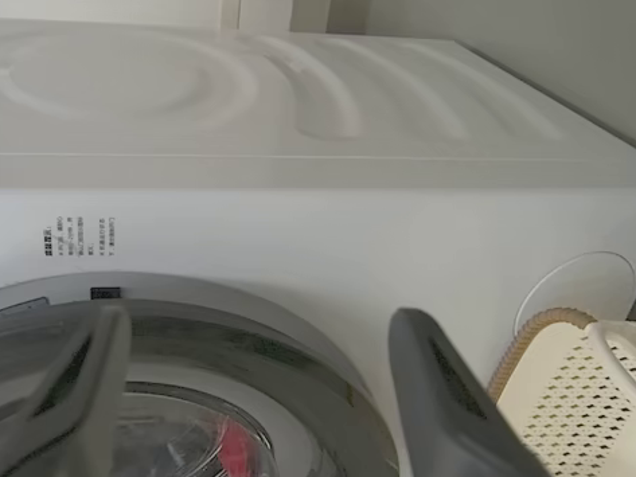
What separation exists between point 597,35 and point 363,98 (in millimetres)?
241

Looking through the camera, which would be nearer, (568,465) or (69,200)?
(69,200)

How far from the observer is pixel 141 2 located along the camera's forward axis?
1.38 m

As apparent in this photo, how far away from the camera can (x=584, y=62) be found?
709mm

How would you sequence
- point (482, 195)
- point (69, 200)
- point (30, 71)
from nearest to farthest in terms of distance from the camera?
1. point (69, 200)
2. point (482, 195)
3. point (30, 71)

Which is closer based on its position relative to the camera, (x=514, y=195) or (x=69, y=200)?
(x=69, y=200)

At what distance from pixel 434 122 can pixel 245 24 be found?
0.92m

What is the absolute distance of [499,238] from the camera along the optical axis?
527mm

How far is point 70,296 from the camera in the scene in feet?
1.47

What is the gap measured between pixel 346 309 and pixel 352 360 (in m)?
0.06

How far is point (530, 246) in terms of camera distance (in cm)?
54.0

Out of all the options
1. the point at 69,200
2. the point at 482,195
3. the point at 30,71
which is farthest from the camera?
the point at 30,71

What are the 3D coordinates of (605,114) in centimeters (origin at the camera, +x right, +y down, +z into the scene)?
(27.2, -11.8, 67.6)

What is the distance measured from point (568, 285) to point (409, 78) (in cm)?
29.4

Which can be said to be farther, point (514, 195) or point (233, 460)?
point (233, 460)

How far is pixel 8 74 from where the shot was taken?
59.5 cm

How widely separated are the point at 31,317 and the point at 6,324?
17 mm

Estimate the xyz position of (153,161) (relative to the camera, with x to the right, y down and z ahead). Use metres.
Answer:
(-0.119, -0.055, 0.464)

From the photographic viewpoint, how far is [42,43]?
0.70 m

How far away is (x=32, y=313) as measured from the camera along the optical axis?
0.41m

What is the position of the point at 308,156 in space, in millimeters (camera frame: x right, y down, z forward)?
(-10, -62, 509)

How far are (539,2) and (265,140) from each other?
42.3 centimetres

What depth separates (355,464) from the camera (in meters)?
0.55
